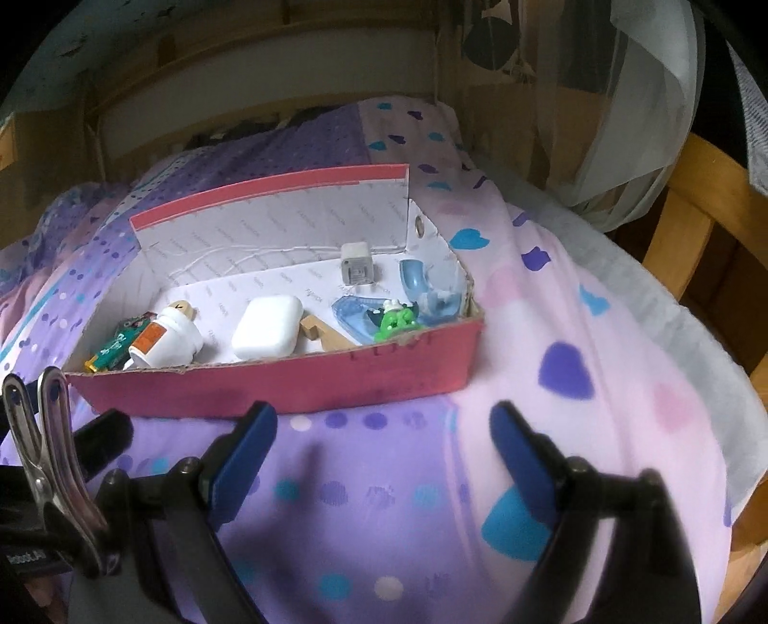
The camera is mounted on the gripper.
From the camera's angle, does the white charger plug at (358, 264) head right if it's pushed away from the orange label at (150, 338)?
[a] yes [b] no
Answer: a
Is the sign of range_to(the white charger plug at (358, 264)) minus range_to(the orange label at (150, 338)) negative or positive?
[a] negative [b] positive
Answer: b
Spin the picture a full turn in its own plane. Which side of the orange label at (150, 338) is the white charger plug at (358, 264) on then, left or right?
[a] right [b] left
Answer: a
